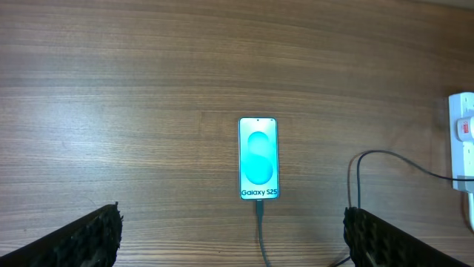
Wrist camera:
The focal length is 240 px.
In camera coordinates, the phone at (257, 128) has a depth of four hundred thirty-seven millimetres.
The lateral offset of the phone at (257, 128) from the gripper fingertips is thirty-six millimetres to the right.
